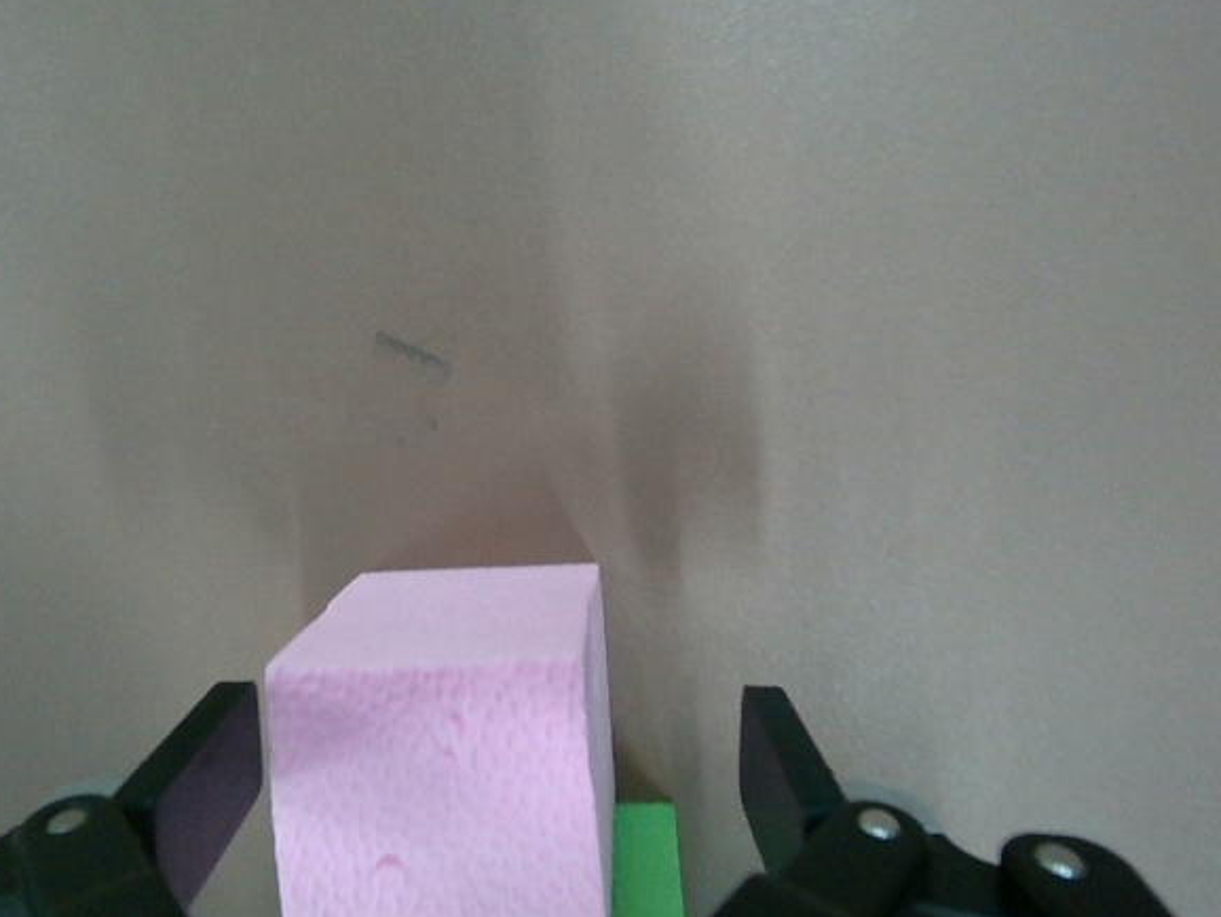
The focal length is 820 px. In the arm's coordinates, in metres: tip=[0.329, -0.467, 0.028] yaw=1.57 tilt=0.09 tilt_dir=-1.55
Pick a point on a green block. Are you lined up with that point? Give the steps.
Green block: at (645, 869)
Spot straight below the gripper: (500, 732)
Gap right in the image ~ 0.029 m
Gap up in the image ~ -0.041 m
Image right, in the arm's axes = (cos(yaw), sin(yaw)) = (cos(1.57), sin(1.57)) = (0.001, 1.000)
Image up, in the arm's axes = (-sin(yaw), cos(yaw)) = (-1.000, 0.001)
Move = gap right * image right + gap up * image up = 0.029 * (0.001, 1.000) + (-0.041) * (-1.000, 0.001) = (0.041, 0.029) m
New position = tip + move = (0.329, -0.467) + (0.041, 0.029) = (0.370, -0.438) m
Length of the move = sqrt(0.041**2 + 0.029**2) = 0.050 m
Lined up (within 0.02 m)? 0.050 >= 0.02, so no
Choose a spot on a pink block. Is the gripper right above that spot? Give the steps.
Pink block: at (440, 708)
Spot straight below the gripper: (500, 732)
Gap right in the image ~ -0.006 m
Gap up in the image ~ 0.015 m
Image right, in the arm's axes = (cos(yaw), sin(yaw)) = (cos(1.57), sin(1.57)) = (0.001, 1.000)
Image up, in the arm's axes = (-sin(yaw), cos(yaw)) = (-1.000, 0.001)
Move = gap right * image right + gap up * image up = -0.006 * (0.001, 1.000) + 0.015 * (-1.000, 0.001) = (-0.015, -0.006) m
New position = tip + move = (0.329, -0.467) + (-0.015, -0.006) = (0.314, -0.473) m
Length of the move = sqrt((-0.015)**2 + (-0.006)**2) = 0.016 m
Lined up (within 0.02 m)? 0.016 < 0.02, so yes
